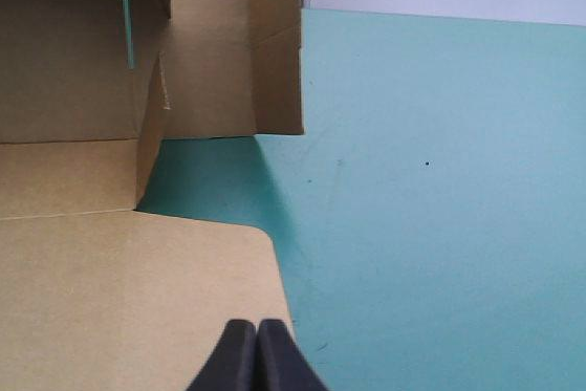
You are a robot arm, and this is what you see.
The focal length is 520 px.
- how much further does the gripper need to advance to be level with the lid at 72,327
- 15.9 centimeters
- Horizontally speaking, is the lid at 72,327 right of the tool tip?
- no
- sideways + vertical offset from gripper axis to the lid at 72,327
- left: 10.5 centimeters and down: 9.3 centimeters
